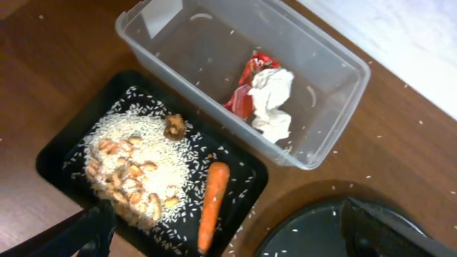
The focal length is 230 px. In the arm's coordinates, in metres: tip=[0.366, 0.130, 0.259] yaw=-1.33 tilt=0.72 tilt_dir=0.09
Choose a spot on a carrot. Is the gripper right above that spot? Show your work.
Carrot: pixel (213, 207)
Going straight down, the gripper lands at: (205, 195)
Offset right in the picture ≈ 0.012 m
Offset up in the picture ≈ -0.015 m
Picture right, in the arm's axes = (cos(yaw), sin(yaw)) = (cos(-1.33), sin(-1.33)) = (0.238, -0.971)
Picture up, in the arm's axes = (-sin(yaw), cos(yaw)) = (0.971, 0.238)
Move = offset right × picture right + offset up × picture up = 0.012 × (0.238, -0.971) + (-0.015) × (0.971, 0.238) = (-0.012, -0.015) m
Goal = tip + move = (0.366, 0.130) + (-0.012, -0.015) = (0.354, 0.115) m
Length of the move = √((-0.012)² + (-0.015)²) = 0.019 m
Lined up (within 0.02 m)? 0.019 < 0.02, so yes
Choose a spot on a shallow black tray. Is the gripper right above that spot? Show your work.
Shallow black tray: pixel (68, 143)
Going straight down, the gripper lands at: (205, 195)
Offset right in the picture ≈ -0.200 m
Offset up in the picture ≈ 0.072 m
Picture right, in the arm's axes = (cos(yaw), sin(yaw)) = (cos(-1.33), sin(-1.33)) = (0.238, -0.971)
Picture up, in the arm's axes = (-sin(yaw), cos(yaw)) = (0.971, 0.238)
Move = offset right × picture right + offset up × picture up = -0.200 × (0.238, -0.971) + 0.072 × (0.971, 0.238) = (0.022, 0.211) m
Goal = tip + move = (0.366, 0.130) + (0.022, 0.211) = (0.388, 0.341) m
Length of the move = √(0.022² + 0.211²) = 0.212 m
Lined up (within 0.02 m)? 0.212 ≥ 0.02, so no
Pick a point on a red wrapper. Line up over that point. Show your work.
Red wrapper: pixel (249, 71)
Going straight down, the gripper lands at: (205, 195)
Offset right in the picture ≈ 0.069 m
Offset up in the picture ≈ 0.205 m
Picture right, in the arm's axes = (cos(yaw), sin(yaw)) = (cos(-1.33), sin(-1.33)) = (0.238, -0.971)
Picture up, in the arm's axes = (-sin(yaw), cos(yaw)) = (0.971, 0.238)
Move = offset right × picture right + offset up × picture up = 0.069 × (0.238, -0.971) + 0.205 × (0.971, 0.238) = (0.215, -0.018) m
Goal = tip + move = (0.366, 0.130) + (0.215, -0.018) = (0.581, 0.112) m
Length of the move = √(0.215² + (-0.018)²) = 0.216 m
Lined up to begin with (within 0.02 m)? 0.216 ≥ 0.02, so no
